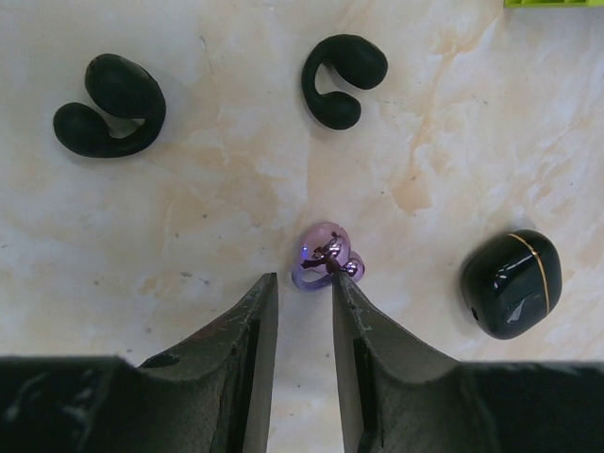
- So how far away from us is point x=200, y=178 in this picture (inches)? Just the number.
= 5.0
- In this picture, how far from the camera is point x=231, y=369 (inches)? Just the number.
= 2.8
- i need the depth for point x=233, y=235
Use inches. Just the number.
= 5.5
- how far is it point x=104, y=337 to point x=22, y=148
Use inches. Just the number.
= 2.6
- Tell me how far into the scene point x=449, y=101 sits, measured from the camera. Use inches. Just the number.
= 5.7
